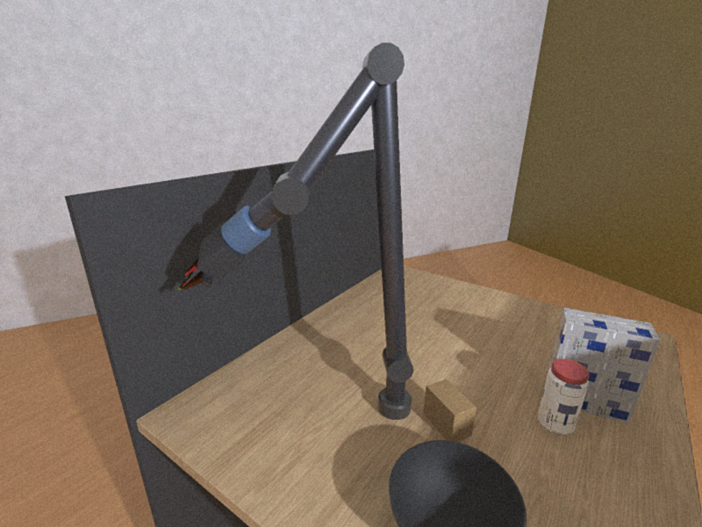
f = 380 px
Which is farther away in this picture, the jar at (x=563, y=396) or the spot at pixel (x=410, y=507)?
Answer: jar at (x=563, y=396)
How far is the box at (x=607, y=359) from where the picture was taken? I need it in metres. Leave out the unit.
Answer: 0.737
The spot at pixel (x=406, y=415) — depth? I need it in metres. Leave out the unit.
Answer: 0.769
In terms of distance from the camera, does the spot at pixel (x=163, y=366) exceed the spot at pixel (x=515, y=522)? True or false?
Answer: True.
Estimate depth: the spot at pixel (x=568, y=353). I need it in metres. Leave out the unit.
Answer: 0.763
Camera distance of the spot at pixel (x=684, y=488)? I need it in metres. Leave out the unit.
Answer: 0.635
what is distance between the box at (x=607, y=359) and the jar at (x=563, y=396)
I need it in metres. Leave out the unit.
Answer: 0.124
